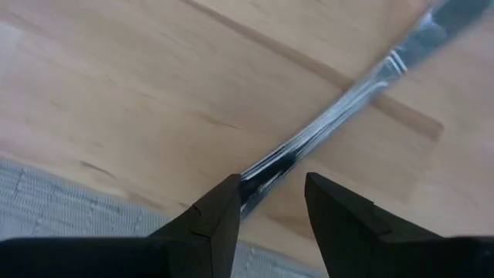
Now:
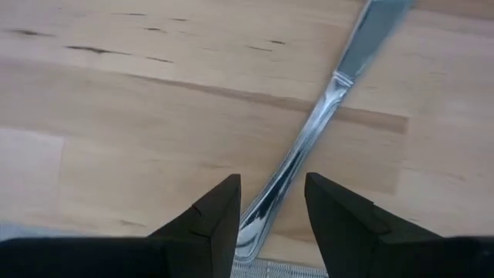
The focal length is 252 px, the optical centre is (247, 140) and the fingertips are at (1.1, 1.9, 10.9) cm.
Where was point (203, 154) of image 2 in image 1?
[206, 104]
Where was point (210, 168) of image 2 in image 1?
[209, 122]
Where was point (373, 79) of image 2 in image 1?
[426, 73]
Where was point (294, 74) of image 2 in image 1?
[342, 41]
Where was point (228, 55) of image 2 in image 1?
out of view
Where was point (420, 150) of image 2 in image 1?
[444, 164]
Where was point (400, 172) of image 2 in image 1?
[417, 182]
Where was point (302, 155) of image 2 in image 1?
[321, 136]
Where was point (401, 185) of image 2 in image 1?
[415, 195]
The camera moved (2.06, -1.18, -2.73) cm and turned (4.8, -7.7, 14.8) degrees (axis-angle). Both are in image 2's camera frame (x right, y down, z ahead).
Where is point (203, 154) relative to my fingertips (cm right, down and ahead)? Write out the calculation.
Match in image 1: (206, 104)
Lens distortion: small
Without the rotation = (206, 104) rotated by (-4.8, 7.7, -14.8) degrees = (235, 133)
Disparity in x = 235 − 203 = 32 px
Pixels from centre = 235 − 247 = -12 px
Depth = (focal length × move right − pixels from centre × move ahead) ÷ disparity = (252 × 2.06 − (-12) × (-2.73)) ÷ 32 = (519.12 − 32.76) ÷ 32 = 486.36 ÷ 32 = 15.2 cm
Right of the camera = (x − centre x) × depth ÷ focal length = (203 − 247) × 15.2 ÷ 252 = -2.7 cm
Down from the camera = (y − centre y) × depth ÷ focal length = (154 − 140) × 15.2 ÷ 252 = 0.8 cm
Offset = (right, down, depth) − fingertips = (-2.7, 0.8, 15.2) − (1.1, 1.9, 10.9) = (-3.8, -1.1, 4.3) cm
Between the fingers? no
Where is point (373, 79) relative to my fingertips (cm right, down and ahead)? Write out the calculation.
Match in image 1: (426, 73)
Lens distortion: small
Without the rotation = (426, 73) rotated by (-4.8, 7.7, -14.8) degrees = (453, 38)
Disparity in x = 453 − 373 = 80 px
Pixels from centre = 453 − 247 = 206 px
Depth = (focal length × move right − pixels from centre × move ahead) ÷ disparity = (252 × 2.06 − 206 × (-2.73)) ÷ 80 = (519.12 − (-562.38)) ÷ 80 = 1081.5 ÷ 80 = 13.5 cm
Right of the camera = (x − centre x) × depth ÷ focal length = (373 − 247) × 13.5 ÷ 252 = 6.8 cm
Down from the camera = (y − centre y) × depth ÷ focal length = (79 − 140) × 13.5 ÷ 252 = -3.3 cm
Offset = (right, down, depth) − fingertips = (6.8, -3.3, 13.5) − (1.1, 1.9, 10.9) = (5.7, -5.2, 2.6) cm
Between the fingers? no
